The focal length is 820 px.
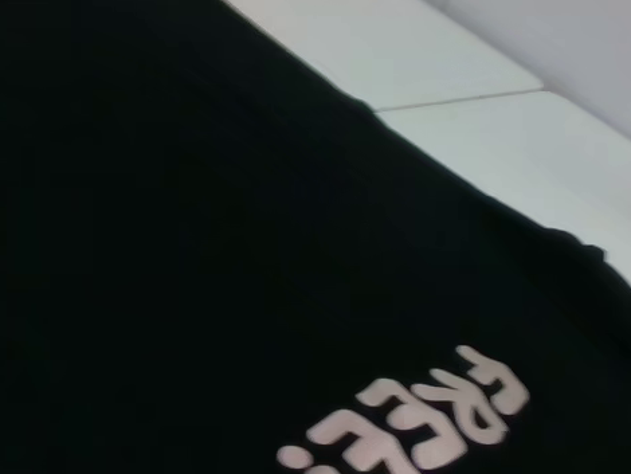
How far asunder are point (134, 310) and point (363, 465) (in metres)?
0.129

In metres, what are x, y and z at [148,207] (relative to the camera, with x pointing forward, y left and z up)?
(0.464, 0.094, 0.017)

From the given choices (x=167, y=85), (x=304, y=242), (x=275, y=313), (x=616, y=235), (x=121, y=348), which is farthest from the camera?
(x=616, y=235)

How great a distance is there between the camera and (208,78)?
629mm

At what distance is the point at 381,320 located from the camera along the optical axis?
0.459 meters

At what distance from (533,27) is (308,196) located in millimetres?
571

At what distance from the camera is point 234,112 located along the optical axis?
60.1 cm

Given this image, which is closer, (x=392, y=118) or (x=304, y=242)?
(x=304, y=242)

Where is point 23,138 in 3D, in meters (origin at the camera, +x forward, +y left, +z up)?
(0.473, 0.165, 0.055)

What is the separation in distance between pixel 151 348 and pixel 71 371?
40 millimetres

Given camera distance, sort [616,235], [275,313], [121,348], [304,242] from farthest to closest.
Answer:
[616,235] → [304,242] → [275,313] → [121,348]

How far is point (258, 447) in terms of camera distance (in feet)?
1.145

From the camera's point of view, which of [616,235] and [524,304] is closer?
[524,304]

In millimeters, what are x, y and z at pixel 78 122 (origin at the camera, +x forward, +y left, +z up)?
(509, 144, 70)

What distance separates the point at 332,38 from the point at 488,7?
0.978 feet

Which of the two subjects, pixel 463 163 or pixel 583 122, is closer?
pixel 463 163

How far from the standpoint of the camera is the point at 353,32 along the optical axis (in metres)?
0.863

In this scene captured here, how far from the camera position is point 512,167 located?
2.391 ft

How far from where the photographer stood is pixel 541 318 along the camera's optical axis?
20.61 inches

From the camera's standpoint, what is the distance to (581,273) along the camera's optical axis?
57.1cm

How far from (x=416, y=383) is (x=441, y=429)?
0.030 metres

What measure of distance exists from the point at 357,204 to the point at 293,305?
0.139m

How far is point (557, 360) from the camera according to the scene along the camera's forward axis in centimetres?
49.0
